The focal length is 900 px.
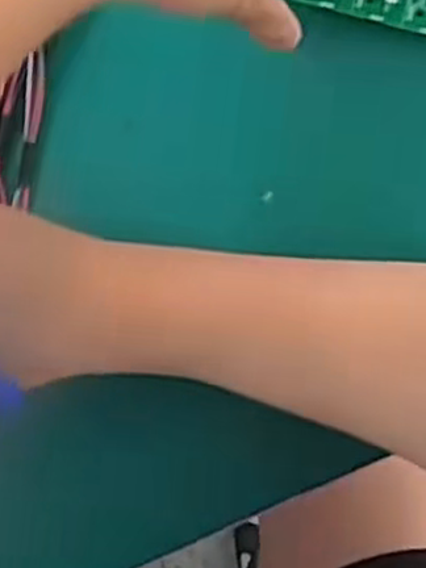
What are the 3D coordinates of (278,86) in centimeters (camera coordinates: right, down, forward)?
(3.0, -9.1, 40.5)

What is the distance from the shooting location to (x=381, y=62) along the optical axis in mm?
398

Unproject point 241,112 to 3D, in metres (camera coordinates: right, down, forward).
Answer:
(0.013, -0.079, 0.406)

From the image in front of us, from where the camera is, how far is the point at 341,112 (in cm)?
40.4

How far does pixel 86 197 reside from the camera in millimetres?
392

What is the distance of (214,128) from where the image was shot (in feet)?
1.331

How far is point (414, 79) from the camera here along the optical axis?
396 millimetres

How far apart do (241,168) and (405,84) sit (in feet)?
0.273

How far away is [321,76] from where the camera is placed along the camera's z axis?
0.403 metres

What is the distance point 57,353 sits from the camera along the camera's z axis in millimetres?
318

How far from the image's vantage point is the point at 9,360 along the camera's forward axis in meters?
0.315

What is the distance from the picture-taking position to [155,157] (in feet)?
1.317

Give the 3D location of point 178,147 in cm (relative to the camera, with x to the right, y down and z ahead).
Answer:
(-1.6, -6.2, 40.4)
